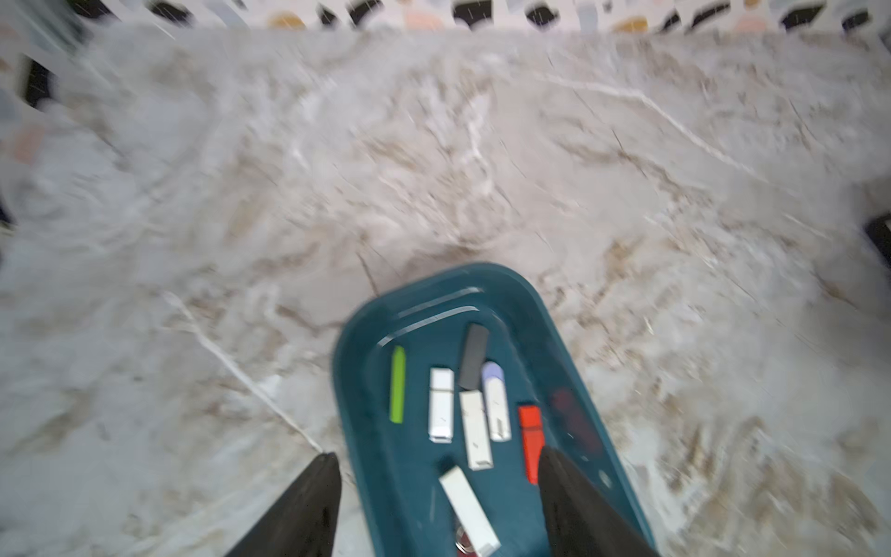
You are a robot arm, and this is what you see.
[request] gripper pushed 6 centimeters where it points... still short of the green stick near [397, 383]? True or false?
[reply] true
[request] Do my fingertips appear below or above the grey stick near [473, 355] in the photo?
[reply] below
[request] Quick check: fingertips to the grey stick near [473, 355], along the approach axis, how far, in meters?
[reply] 0.158 meters
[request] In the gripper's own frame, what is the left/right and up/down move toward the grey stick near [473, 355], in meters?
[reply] right by 0.028 meters, down by 0.089 meters
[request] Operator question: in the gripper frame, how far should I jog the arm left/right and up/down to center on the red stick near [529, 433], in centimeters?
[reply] right by 7.3 centimeters, down by 13.3 centimeters
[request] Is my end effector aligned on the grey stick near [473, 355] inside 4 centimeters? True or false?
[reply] false
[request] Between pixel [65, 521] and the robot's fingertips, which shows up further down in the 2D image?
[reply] pixel [65, 521]
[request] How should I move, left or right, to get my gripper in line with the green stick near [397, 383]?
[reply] left
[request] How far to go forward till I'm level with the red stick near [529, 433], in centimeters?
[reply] 11.8 centimeters
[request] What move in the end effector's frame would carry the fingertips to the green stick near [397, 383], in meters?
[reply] left by 0.037 meters, down by 0.099 meters, forward by 0.137 meters
